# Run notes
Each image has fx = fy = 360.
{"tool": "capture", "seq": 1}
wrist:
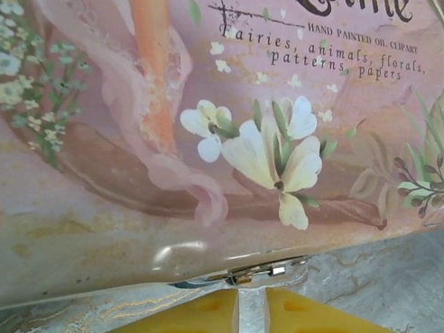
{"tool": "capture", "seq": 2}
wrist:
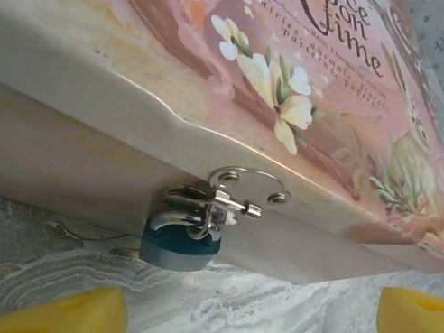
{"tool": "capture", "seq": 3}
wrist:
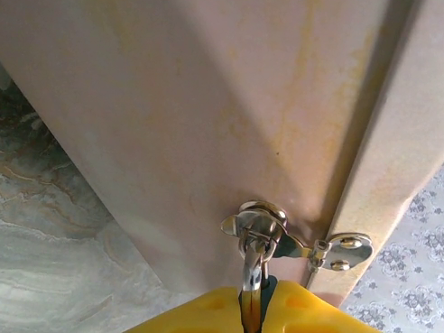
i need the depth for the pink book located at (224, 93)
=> 6.6 cm
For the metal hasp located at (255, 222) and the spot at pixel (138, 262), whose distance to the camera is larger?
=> the spot at pixel (138, 262)
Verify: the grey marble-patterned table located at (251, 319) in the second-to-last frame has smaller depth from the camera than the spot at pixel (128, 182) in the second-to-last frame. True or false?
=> false
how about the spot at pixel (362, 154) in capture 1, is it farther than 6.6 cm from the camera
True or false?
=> true
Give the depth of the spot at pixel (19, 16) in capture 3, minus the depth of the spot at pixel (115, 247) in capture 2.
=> -6.3 cm
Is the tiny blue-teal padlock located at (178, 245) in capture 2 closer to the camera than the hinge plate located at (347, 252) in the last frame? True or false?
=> false
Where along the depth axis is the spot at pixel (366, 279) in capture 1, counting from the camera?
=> 19.9 cm
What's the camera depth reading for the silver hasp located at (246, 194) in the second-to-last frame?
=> 8.7 cm
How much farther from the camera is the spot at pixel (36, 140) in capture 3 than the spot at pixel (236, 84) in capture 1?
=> 4.8 cm
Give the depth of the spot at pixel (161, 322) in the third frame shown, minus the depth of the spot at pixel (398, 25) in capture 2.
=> -11.9 cm
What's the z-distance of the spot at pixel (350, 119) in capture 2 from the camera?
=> 11.1 cm
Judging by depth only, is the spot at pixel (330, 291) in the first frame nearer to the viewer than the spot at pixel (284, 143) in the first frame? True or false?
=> false
